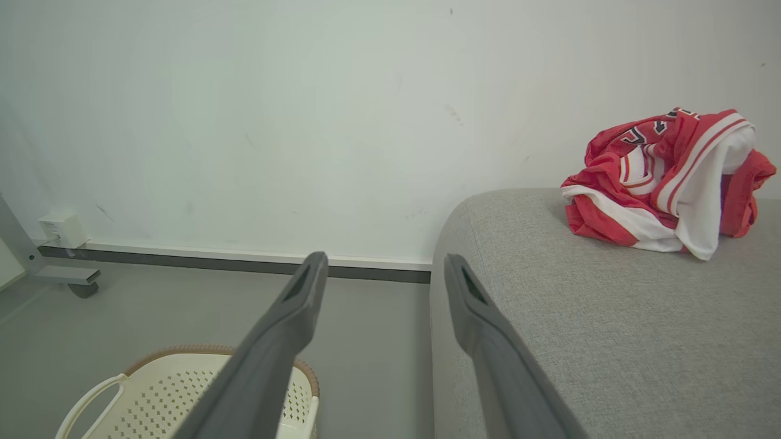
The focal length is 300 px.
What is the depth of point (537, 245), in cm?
33.1
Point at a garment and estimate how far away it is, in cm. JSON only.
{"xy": [668, 180], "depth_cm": 27.8}
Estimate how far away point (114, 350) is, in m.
0.585
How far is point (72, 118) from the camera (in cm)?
61.8
